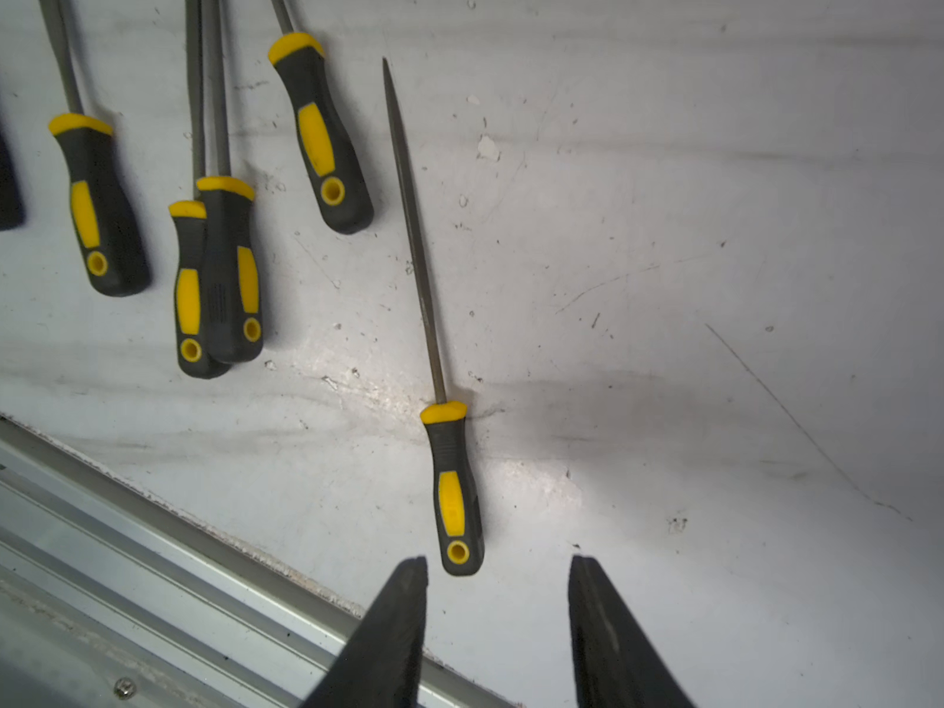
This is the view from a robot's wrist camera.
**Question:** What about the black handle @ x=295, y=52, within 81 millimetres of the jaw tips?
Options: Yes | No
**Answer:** No

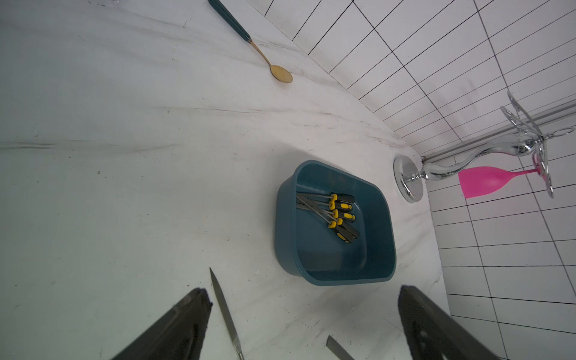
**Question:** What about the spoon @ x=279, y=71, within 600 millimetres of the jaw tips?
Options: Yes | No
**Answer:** Yes

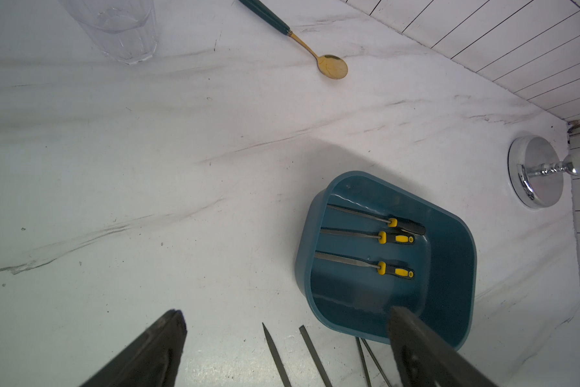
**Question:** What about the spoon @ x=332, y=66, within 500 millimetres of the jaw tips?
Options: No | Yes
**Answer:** Yes

